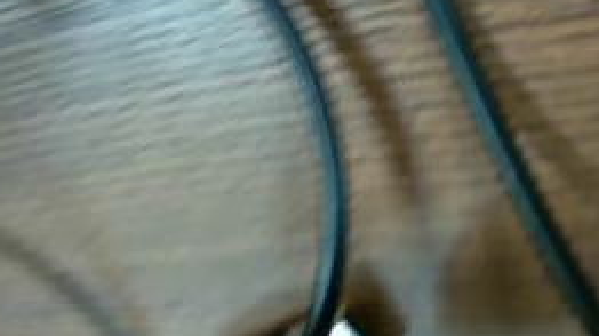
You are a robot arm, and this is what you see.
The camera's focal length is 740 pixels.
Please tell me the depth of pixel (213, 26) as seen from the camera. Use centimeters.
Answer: 9.8
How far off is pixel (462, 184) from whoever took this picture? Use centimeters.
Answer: 9.5
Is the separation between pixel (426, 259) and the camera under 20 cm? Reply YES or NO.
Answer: YES
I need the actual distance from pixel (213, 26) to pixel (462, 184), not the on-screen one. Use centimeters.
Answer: 3.9
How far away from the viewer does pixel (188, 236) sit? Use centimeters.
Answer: 11.5
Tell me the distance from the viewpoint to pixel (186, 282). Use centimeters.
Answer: 11.9
